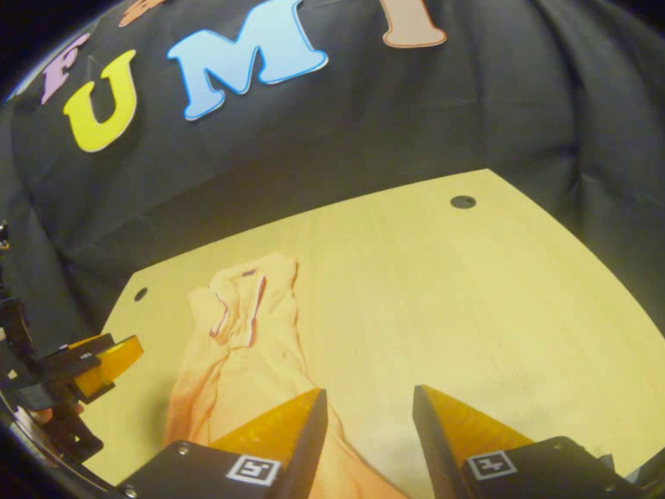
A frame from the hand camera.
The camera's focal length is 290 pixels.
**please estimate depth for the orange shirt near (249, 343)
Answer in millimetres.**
363mm.

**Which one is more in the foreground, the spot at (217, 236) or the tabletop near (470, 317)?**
The tabletop near (470, 317).

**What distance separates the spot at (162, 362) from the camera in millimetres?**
389mm.

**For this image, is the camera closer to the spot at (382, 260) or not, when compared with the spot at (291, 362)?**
No.

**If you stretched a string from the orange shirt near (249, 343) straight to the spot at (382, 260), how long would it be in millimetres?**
257mm.

